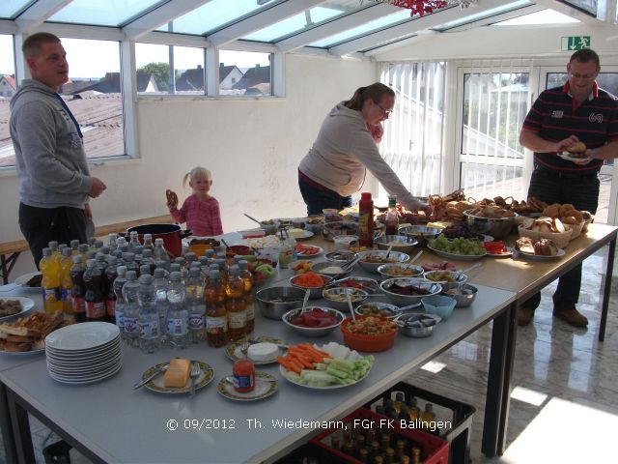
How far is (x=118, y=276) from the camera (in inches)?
72.2

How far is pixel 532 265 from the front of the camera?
2.71m

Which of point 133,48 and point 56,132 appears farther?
point 133,48

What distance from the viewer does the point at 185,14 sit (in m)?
4.72

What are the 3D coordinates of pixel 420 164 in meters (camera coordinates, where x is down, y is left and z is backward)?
(-0.87, -1.45, -7.79)

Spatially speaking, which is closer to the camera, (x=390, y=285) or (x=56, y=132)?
(x=390, y=285)

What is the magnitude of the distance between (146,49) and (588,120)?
11.6 feet

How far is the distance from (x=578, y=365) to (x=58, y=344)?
287 cm

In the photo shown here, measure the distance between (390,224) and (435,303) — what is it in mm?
940

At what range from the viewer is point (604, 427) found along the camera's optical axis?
2.79 meters

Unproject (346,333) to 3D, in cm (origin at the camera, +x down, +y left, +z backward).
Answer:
(31, -11, -181)

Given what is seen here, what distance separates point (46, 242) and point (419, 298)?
194 centimetres

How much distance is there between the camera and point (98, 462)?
132cm

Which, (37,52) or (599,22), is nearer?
(37,52)

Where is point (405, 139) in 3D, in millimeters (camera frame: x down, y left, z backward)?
(-1213, -1264, -7902)

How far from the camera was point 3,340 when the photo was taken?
1805mm

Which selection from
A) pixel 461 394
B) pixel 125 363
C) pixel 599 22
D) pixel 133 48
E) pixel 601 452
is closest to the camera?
pixel 125 363

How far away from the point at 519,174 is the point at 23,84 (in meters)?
5.67

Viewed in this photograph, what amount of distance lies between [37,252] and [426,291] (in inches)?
78.4

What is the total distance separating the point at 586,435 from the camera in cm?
273

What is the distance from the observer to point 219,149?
229 inches

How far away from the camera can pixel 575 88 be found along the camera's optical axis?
12.2 feet

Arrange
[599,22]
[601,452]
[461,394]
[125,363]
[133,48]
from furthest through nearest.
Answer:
[599,22]
[133,48]
[461,394]
[601,452]
[125,363]
